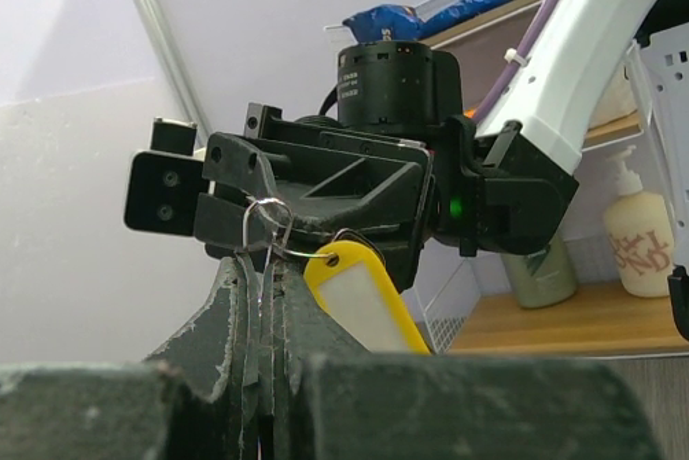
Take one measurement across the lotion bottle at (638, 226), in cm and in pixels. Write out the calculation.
Real span ≈ 18.5 cm
Edges: (617, 154), (659, 296)
Span in pixels = sqrt((659 - 617)^2 + (296 - 154)^2) = 148 px
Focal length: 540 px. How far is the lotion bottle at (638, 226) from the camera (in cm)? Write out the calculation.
Depth = focal length * real span / span in pixels = 540 * 18.5 / 148 = 67.5 cm
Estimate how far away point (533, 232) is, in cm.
29.3
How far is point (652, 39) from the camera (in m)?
0.399
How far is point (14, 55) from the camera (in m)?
0.838
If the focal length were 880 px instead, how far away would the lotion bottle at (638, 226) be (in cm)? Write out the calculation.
Depth = focal length * real span / span in pixels = 880 * 18.5 / 148 = 110.0 cm
